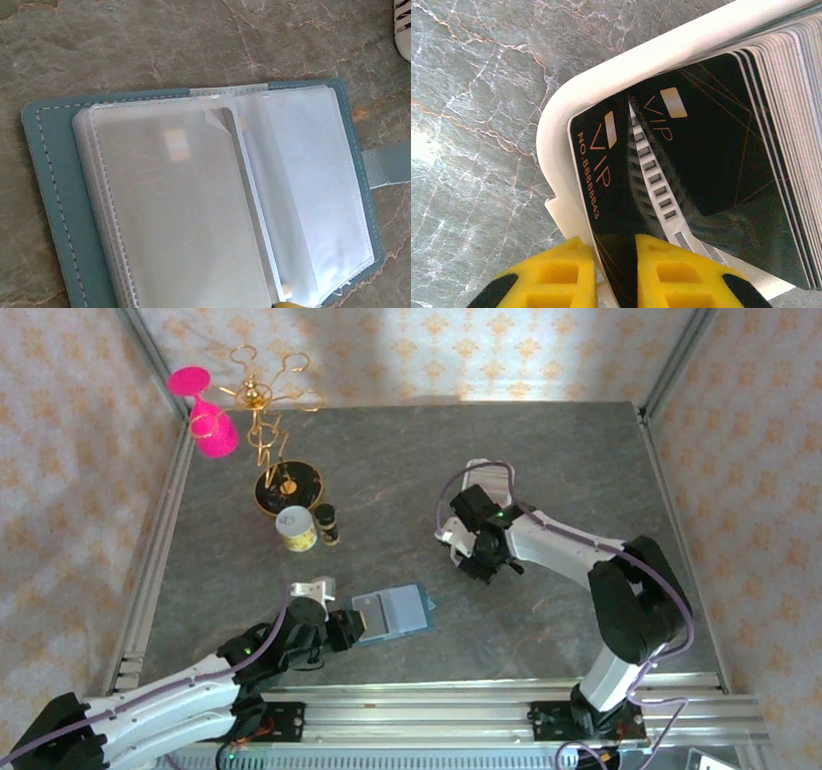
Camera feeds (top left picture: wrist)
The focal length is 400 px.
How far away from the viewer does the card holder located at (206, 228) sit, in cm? 13.5 cm
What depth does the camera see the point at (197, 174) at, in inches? 5.4 in
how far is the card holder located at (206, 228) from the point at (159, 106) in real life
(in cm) 4.4 cm
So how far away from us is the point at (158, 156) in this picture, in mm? 131 mm
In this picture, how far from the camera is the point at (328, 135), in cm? 19.0 cm
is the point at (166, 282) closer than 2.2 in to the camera no
